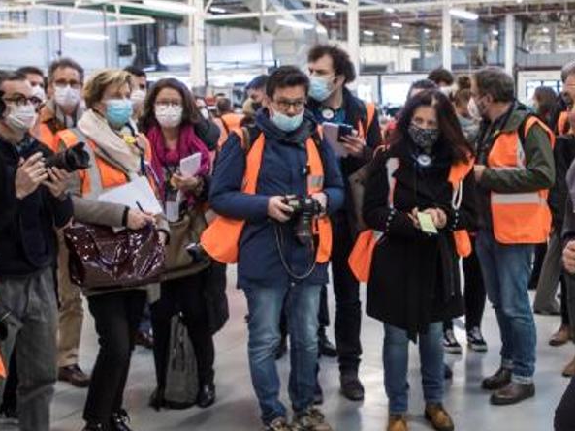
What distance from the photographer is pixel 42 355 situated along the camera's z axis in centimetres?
310

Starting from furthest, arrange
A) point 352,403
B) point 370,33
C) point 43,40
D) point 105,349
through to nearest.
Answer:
1. point 370,33
2. point 43,40
3. point 352,403
4. point 105,349

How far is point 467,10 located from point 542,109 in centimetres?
1873

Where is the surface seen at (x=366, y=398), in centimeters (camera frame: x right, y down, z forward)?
(39, 90, 410)

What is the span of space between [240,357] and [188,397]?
2.75 feet

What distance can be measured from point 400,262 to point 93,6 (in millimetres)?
15542

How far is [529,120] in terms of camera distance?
3.95m

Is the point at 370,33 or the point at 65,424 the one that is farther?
the point at 370,33

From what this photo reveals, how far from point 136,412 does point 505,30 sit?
24.6m

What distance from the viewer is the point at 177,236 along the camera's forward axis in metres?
3.91

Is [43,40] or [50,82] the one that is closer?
[50,82]

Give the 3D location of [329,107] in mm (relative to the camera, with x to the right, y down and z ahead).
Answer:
(203, -522, 4020)

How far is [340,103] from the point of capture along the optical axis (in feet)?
13.3

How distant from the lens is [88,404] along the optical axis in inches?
134

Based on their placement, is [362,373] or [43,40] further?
[43,40]

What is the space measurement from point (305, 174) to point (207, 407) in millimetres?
1290

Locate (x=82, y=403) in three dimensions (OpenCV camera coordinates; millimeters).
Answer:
(-1000, 924, 4172)

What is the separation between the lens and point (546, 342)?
16.2 ft

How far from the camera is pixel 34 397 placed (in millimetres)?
3153

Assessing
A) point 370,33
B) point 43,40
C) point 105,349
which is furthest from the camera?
point 370,33

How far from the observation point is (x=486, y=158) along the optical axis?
4068 millimetres

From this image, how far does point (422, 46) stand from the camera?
32.0 metres

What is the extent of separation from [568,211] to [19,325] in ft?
6.15
